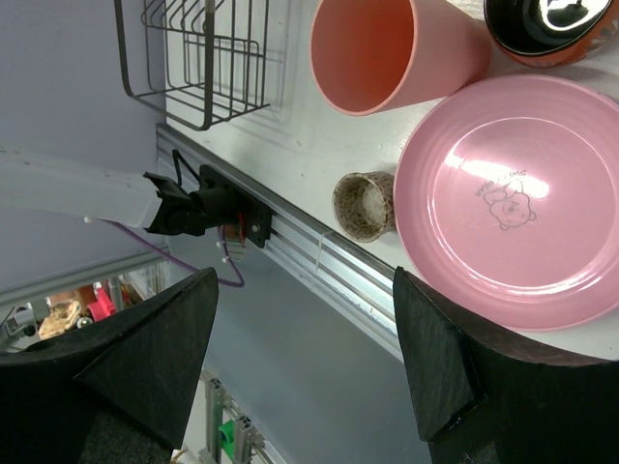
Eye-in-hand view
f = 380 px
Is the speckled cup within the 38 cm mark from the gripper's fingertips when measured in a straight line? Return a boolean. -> true
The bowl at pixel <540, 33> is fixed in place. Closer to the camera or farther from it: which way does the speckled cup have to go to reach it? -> closer
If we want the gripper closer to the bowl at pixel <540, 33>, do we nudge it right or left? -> right
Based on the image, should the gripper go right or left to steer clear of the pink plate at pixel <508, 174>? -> left
